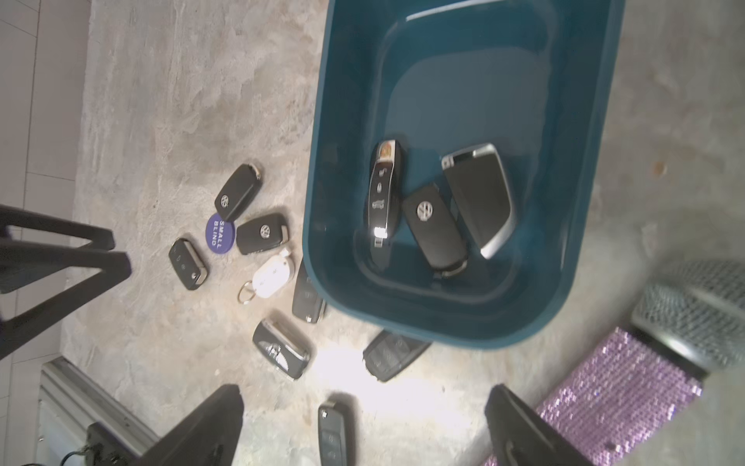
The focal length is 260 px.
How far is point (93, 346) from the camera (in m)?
0.468
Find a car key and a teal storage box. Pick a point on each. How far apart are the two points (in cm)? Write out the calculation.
Car key: pixel (433, 225), depth ≈ 20.9 cm
Teal storage box: pixel (463, 80), depth ≈ 21.4 cm
Difference in the image plane ≈ 11.5 cm
Depth difference = 21.4 - 20.9 = 0.5 cm
Straight-line distance = √(difference in the image plane² + depth difference²) = √(11.5² + 0.5²) = 11.5 cm
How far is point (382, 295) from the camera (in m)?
0.219
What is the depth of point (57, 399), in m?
0.515
